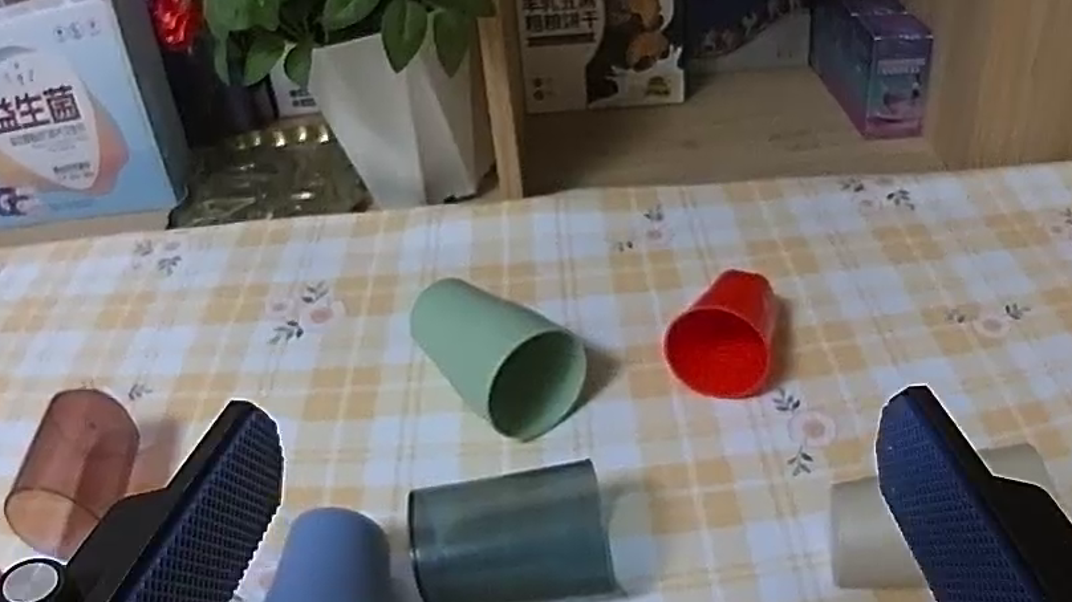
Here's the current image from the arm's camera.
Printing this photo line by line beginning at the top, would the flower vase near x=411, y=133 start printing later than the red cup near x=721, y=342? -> no
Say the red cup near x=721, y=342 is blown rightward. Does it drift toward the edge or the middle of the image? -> the edge
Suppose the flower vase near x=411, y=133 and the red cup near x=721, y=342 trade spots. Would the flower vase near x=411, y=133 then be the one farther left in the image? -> no
